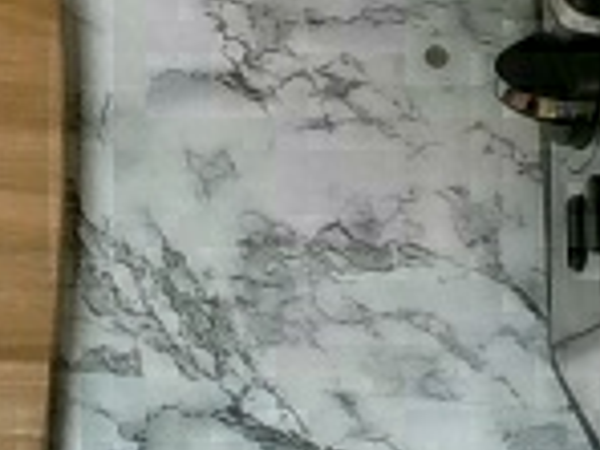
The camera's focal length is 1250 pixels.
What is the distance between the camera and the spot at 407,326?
Relative to the camera, the spot at 407,326 sits at a depth of 29.8 centimetres.

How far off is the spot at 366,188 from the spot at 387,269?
Between the spot at 387,269 and the spot at 366,188, the distance is 2.1 centimetres.

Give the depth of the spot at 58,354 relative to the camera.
From the viewpoint of this photo, the spot at 58,354 is 28.8 centimetres away.

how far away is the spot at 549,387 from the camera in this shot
The camera sees the spot at 549,387 at a depth of 29.8 centimetres.

